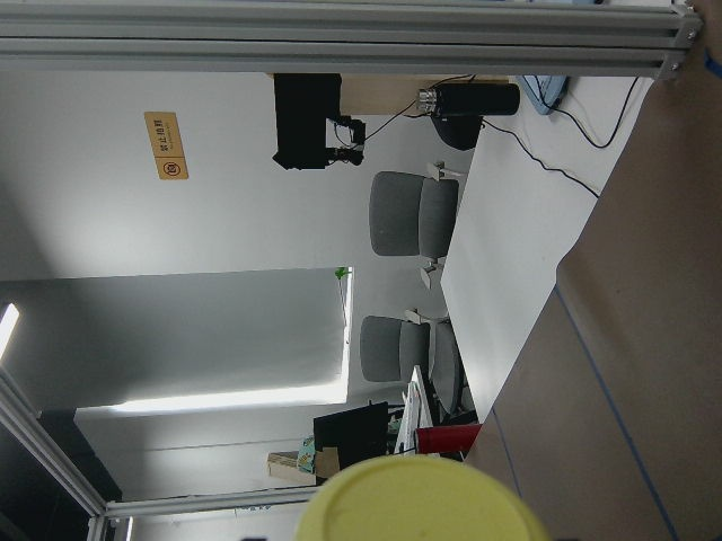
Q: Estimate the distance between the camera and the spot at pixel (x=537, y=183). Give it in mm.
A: 1096
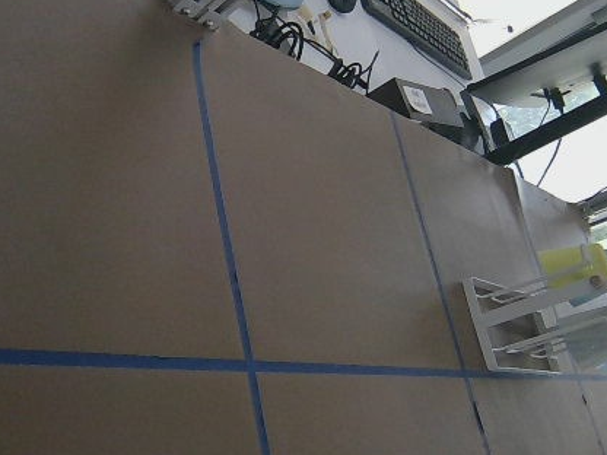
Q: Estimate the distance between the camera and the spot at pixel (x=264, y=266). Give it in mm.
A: 654
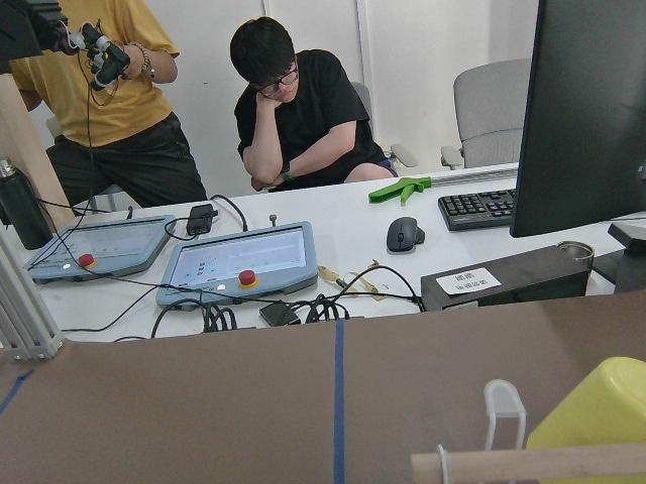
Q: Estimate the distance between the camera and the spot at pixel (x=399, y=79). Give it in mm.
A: 2298
